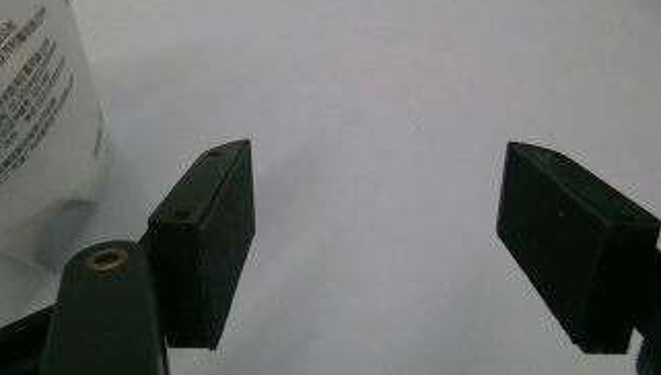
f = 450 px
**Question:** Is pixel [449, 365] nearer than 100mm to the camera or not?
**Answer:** no

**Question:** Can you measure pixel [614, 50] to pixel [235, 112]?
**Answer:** Approximately 258mm.

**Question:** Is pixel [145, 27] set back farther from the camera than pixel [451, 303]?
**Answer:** yes

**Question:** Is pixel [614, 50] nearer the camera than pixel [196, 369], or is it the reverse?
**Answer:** Pixel [196, 369] is closest.

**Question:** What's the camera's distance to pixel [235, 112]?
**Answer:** Approximately 198mm.

